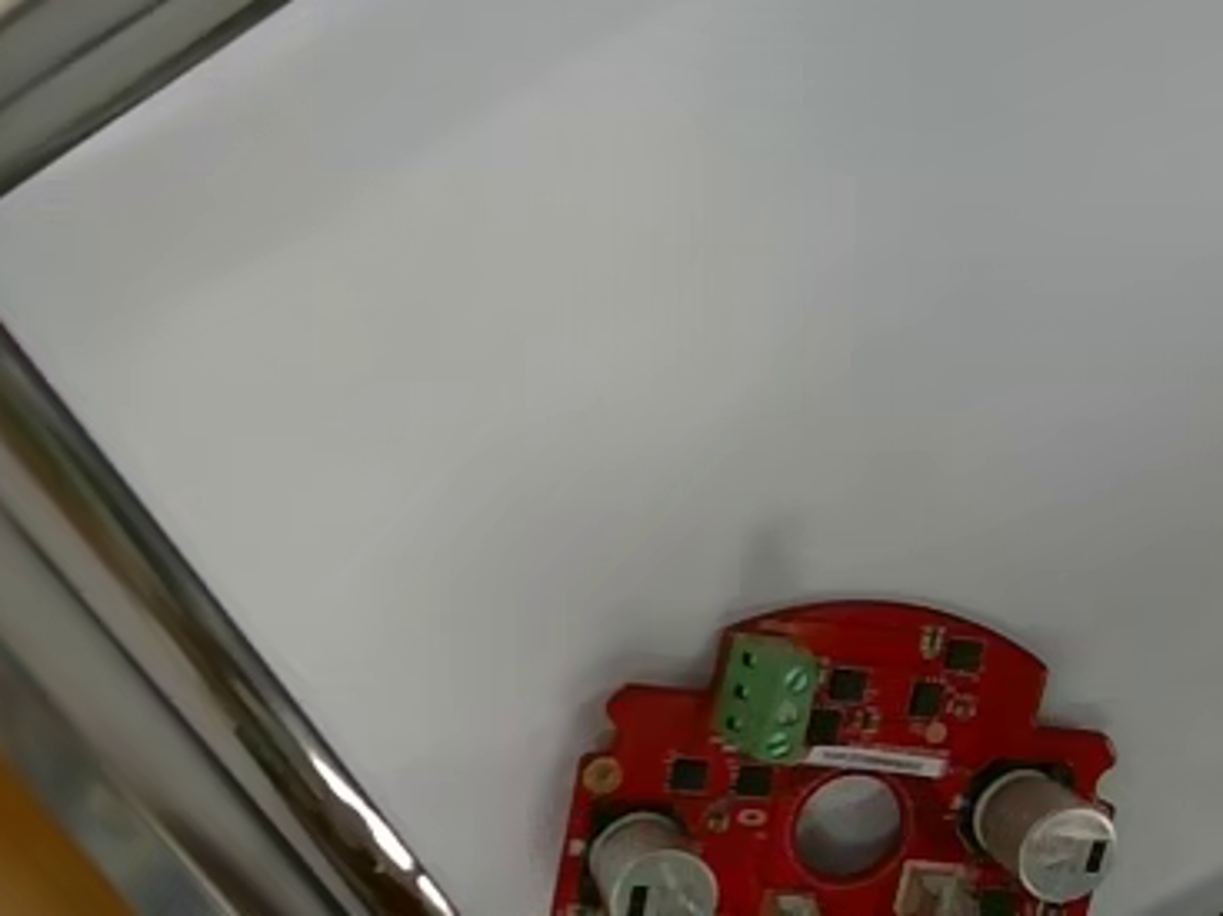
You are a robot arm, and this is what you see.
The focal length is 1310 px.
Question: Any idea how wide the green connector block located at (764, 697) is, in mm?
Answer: About 13 mm across.

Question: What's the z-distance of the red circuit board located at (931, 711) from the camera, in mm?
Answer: Around 204 mm.

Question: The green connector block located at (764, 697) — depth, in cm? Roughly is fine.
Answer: I'd estimate 19 cm.

